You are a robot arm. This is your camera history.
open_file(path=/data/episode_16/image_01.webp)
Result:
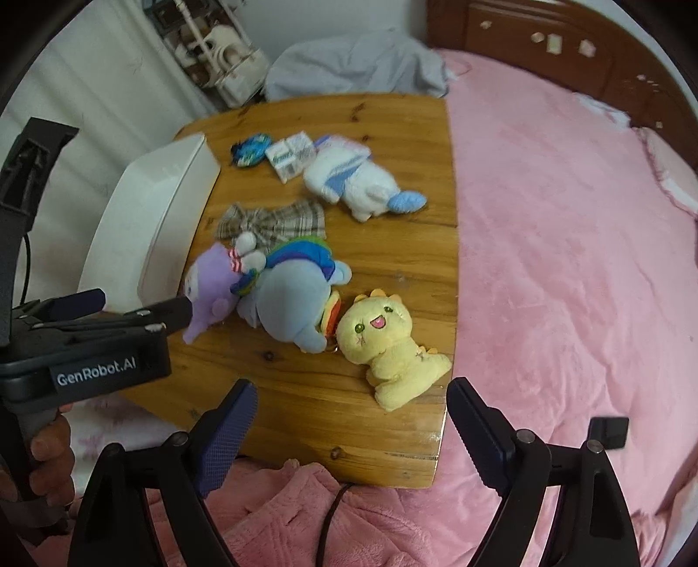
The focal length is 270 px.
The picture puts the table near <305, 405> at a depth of twenty-nine centimetres.
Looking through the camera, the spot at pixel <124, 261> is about thirty-eight centimetres away.
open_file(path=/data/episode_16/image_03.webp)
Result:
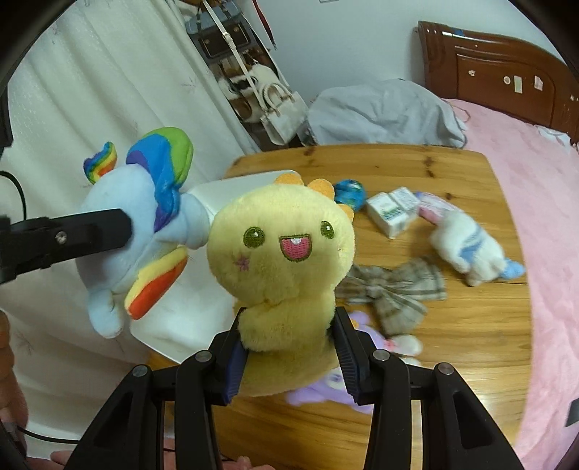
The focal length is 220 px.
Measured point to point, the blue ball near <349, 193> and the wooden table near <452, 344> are twenty-eight centimetres apart.
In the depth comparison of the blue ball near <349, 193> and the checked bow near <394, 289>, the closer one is the checked bow.
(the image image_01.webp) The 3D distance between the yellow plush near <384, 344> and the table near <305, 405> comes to twelve centimetres.
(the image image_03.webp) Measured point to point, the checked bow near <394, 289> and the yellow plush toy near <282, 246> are twenty-five centimetres apart.
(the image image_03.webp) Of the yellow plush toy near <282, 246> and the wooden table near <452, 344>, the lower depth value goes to the yellow plush toy.
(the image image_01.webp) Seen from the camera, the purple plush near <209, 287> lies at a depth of twenty-seven centimetres.
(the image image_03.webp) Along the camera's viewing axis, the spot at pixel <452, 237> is twenty-one centimetres out.
